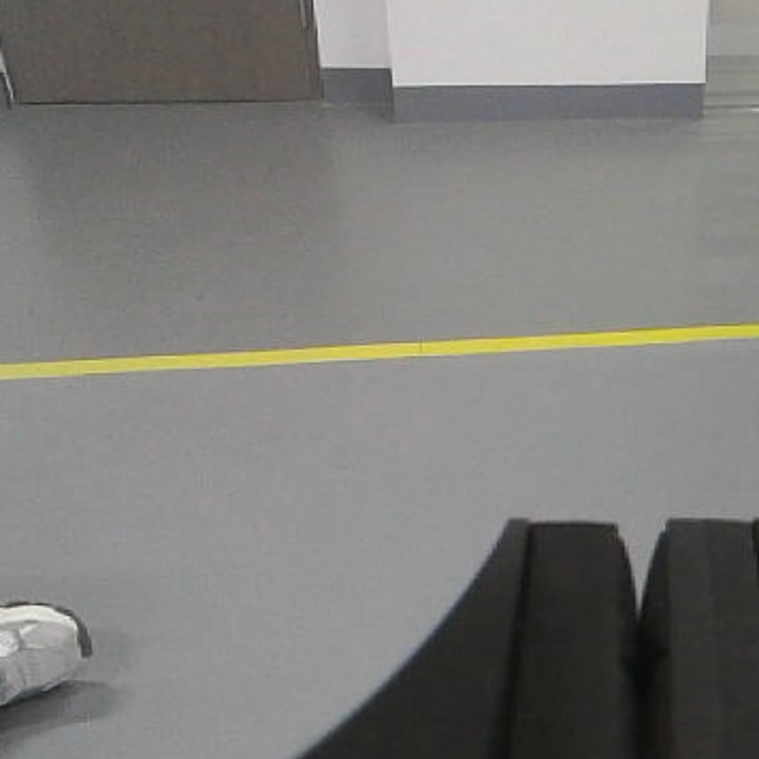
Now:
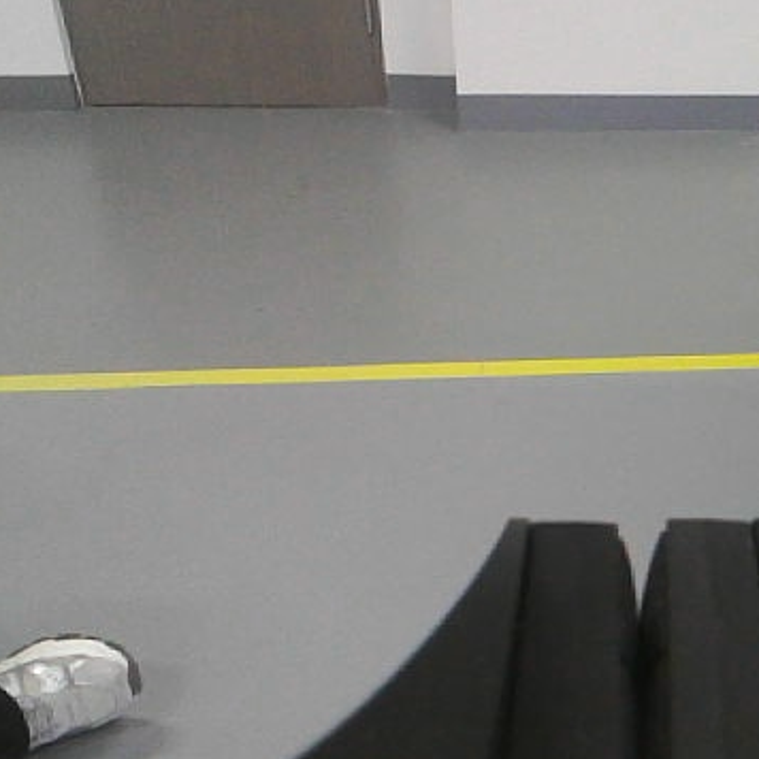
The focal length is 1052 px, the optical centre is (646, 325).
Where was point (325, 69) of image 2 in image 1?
[260, 64]
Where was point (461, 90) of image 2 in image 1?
[396, 82]
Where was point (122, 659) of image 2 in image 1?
[72, 623]
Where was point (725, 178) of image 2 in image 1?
[659, 164]
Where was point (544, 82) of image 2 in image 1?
[480, 73]
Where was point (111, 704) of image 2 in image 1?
[62, 666]
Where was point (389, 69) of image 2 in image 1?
[324, 63]
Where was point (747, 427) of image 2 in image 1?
[678, 396]
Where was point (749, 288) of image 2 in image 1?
[681, 268]
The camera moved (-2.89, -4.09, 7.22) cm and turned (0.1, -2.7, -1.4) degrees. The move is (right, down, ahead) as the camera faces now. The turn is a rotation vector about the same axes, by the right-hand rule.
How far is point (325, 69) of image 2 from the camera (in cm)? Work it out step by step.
In image 1: (260, 64)
Lens distortion: small
Corrected for the turn = (260, 64) rotated by (-0.1, 2.7, 1.4) degrees = (322, 61)
Disparity in y = 61 - 69 = -8 px, too small to triangulate
Depth ≈ 331.1 cm
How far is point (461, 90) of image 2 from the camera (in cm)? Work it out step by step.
In image 1: (396, 82)
Lens distortion: small
Corrected for the turn = (396, 82) rotated by (-0.1, 2.7, 1.4) degrees = (454, 81)
Disparity in y = 81 - 90 = -9 px, too small to triangulate
Depth ≈ 314.1 cm
